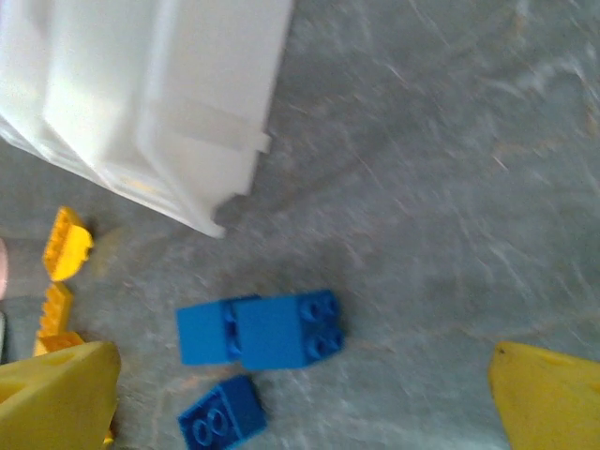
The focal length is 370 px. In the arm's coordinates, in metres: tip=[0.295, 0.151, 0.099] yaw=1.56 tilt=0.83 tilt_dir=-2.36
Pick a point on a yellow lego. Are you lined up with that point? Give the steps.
Yellow lego: pixel (69, 244)
Spot straight below the gripper: (422, 316)
Offset right in the picture ≈ -0.305 m
Offset up in the picture ≈ 0.036 m
Picture right, in the arm's axes = (cos(yaw), sin(yaw)) = (cos(1.56), sin(1.56)) = (0.011, 1.000)
Picture up, in the arm's axes = (-sin(yaw), cos(yaw)) = (-1.000, 0.011)
Move = offset right · picture right + offset up · picture up = -0.305 · (0.011, 1.000) + 0.036 · (-1.000, 0.011) = (-0.039, -0.305) m
Goal = tip + move = (0.295, 0.151) + (-0.039, -0.305) = (0.256, -0.154) m
Distance to move = √((-0.039)² + (-0.305)²) = 0.307 m
Lined up (within 0.02 m)? 0.307 ≥ 0.02, so no
